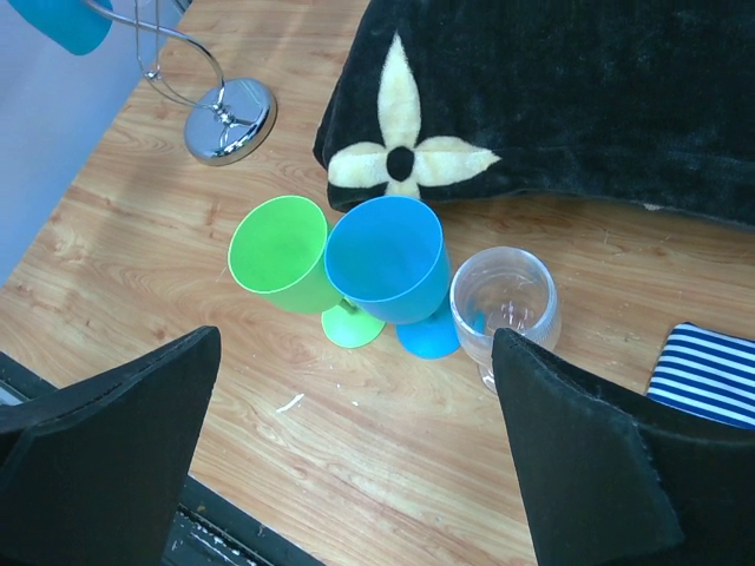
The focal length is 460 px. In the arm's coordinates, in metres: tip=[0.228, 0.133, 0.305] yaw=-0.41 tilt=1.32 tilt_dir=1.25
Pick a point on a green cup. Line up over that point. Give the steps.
Green cup: pixel (276, 250)
Going straight down, the gripper lands at: (471, 437)
Error right in the image ≈ -0.136 m
Error up in the image ≈ 0.144 m
Image right, in the arm's axes = (cos(yaw), sin(yaw)) = (cos(-0.41), sin(-0.41)) = (0.917, -0.399)
Image up, in the arm's axes = (-sin(yaw), cos(yaw)) = (0.399, 0.917)
Move = error right × image right + error up × image up = -0.136 × (0.917, -0.399) + 0.144 × (0.399, 0.917) = (-0.067, 0.186) m
Goal = tip + move = (0.228, 0.133) + (-0.067, 0.186) = (0.161, 0.319) m
Length of the move = √((-0.067)² + 0.186²) = 0.198 m
Lined up to begin with (within 0.02 m)? 0.198 ≥ 0.02, so no
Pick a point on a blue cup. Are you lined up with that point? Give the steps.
Blue cup: pixel (386, 254)
Going straight down, the gripper lands at: (471, 437)
Error right in the image ≈ -0.043 m
Error up in the image ≈ 0.133 m
Image right, in the arm's axes = (cos(yaw), sin(yaw)) = (cos(-0.41), sin(-0.41)) = (0.917, -0.399)
Image up, in the arm's axes = (-sin(yaw), cos(yaw)) = (0.399, 0.917)
Move = error right × image right + error up × image up = -0.043 × (0.917, -0.399) + 0.133 × (0.399, 0.917) = (0.014, 0.139) m
Goal = tip + move = (0.228, 0.133) + (0.014, 0.139) = (0.242, 0.272) m
Length of the move = √(0.014² + 0.139²) = 0.140 m
Lined up (within 0.02 m)? 0.140 ≥ 0.02, so no
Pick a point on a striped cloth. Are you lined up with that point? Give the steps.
Striped cloth: pixel (703, 376)
Going straight down, the gripper lands at: (471, 437)
Error right in the image ≈ 0.185 m
Error up in the image ≈ 0.037 m
Image right, in the arm's axes = (cos(yaw), sin(yaw)) = (cos(-0.41), sin(-0.41)) = (0.917, -0.399)
Image up, in the arm's axes = (-sin(yaw), cos(yaw)) = (0.399, 0.917)
Move = error right × image right + error up × image up = 0.185 × (0.917, -0.399) + 0.037 × (0.399, 0.917) = (0.184, -0.040) m
Goal = tip + move = (0.228, 0.133) + (0.184, -0.040) = (0.412, 0.093) m
Length of the move = √(0.184² + (-0.040)²) = 0.188 m
Lined up (within 0.02 m)? 0.188 ≥ 0.02, so no
